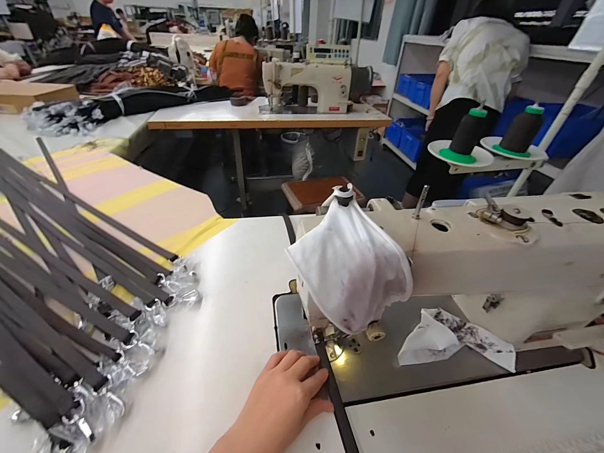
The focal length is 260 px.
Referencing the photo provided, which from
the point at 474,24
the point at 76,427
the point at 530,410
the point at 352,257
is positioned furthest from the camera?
the point at 474,24

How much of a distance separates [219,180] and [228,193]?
260mm

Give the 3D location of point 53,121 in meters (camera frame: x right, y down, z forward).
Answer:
(-0.990, -0.419, 1.032)

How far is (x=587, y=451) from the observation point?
0.312m

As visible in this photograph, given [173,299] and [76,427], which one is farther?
[173,299]

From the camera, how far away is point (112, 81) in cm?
159.2

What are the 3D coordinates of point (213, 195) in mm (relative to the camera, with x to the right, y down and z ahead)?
(-714, -253, 2080)

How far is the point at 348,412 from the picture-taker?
0.327 metres

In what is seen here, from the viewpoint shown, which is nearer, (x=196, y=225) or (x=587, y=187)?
(x=196, y=225)

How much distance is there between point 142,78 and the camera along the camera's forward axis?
5.290 feet

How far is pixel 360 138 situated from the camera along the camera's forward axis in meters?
1.418

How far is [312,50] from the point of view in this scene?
53.05 inches

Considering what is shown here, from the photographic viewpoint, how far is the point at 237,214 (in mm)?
1890

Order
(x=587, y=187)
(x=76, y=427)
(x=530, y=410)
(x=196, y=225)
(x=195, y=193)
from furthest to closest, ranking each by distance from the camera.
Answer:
(x=587, y=187) → (x=195, y=193) → (x=196, y=225) → (x=530, y=410) → (x=76, y=427)

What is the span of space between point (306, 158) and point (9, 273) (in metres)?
1.165

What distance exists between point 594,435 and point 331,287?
0.409 metres

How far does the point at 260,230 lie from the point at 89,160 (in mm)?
685

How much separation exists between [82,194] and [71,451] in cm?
60.4

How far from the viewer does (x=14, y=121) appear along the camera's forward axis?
3.644 feet

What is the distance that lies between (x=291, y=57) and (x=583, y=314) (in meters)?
2.605

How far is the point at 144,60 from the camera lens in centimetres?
187.0

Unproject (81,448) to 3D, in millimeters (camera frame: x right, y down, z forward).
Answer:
(-240, 241, 281)

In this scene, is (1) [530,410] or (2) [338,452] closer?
(2) [338,452]
